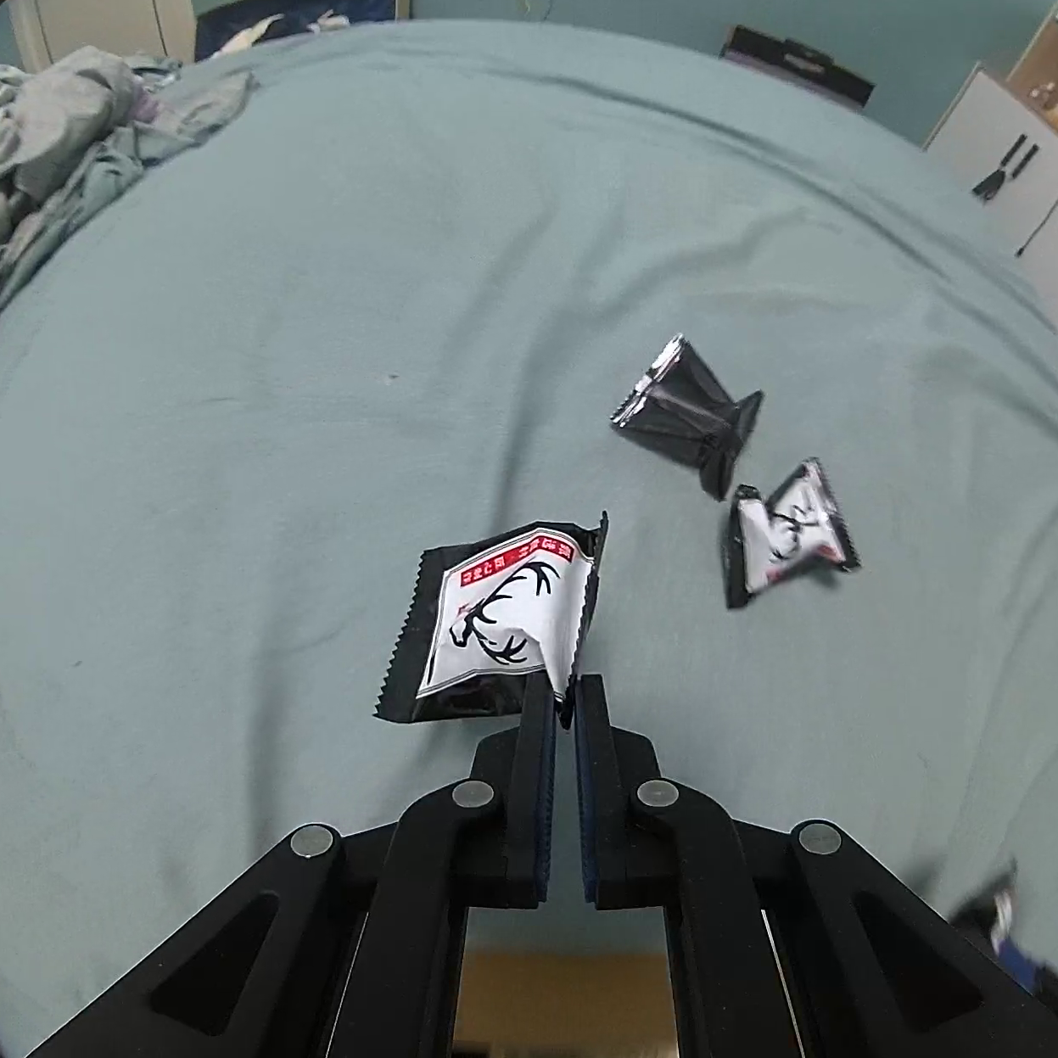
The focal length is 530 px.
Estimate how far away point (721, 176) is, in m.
0.334
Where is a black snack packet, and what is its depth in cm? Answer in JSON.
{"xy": [677, 410], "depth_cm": 23.3}
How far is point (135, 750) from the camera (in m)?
0.168
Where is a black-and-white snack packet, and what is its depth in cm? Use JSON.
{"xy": [780, 536], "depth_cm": 21.7}
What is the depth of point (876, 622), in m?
0.242
